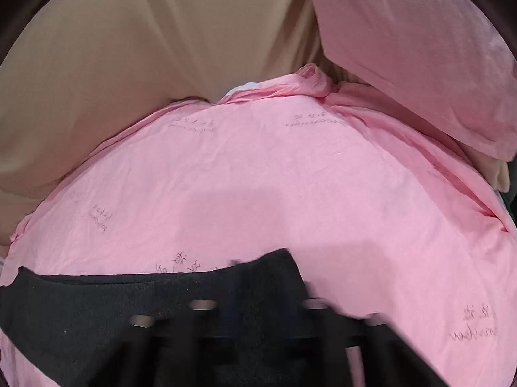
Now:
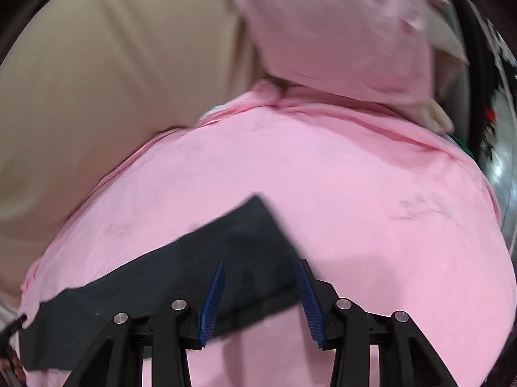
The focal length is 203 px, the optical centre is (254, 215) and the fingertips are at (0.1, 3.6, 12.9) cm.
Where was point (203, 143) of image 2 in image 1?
[224, 126]
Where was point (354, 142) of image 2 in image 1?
[412, 177]
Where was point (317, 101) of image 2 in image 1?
[378, 109]
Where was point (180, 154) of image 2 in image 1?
[192, 133]
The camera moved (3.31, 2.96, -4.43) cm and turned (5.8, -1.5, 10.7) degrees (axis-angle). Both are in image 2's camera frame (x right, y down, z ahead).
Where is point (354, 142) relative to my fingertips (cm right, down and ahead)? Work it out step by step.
In image 1: (412, 177)
Lens distortion: too large to triangulate
Depth ≈ 17.9 cm
Right of the camera ≈ 10.2 cm
Down from the camera ≈ -7.4 cm
From the fingertips = (right, down, depth) - fingertips = (10.2, -7.4, 17.9) - (0.1, 3.6, 12.9) = (10.1, -11.0, 5.0) cm
Between the fingers? no
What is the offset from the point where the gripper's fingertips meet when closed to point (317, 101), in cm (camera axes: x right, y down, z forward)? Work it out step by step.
In image 1: (378, 109)
Lens distortion: too large to triangulate
Depth ≈ 25.5 cm
Right of the camera ≈ 9.3 cm
Down from the camera ≈ -16.9 cm
From the fingertips = (right, down, depth) - fingertips = (9.3, -16.9, 25.5) - (0.1, 3.6, 12.9) = (9.2, -20.5, 12.6) cm
Between the fingers? no
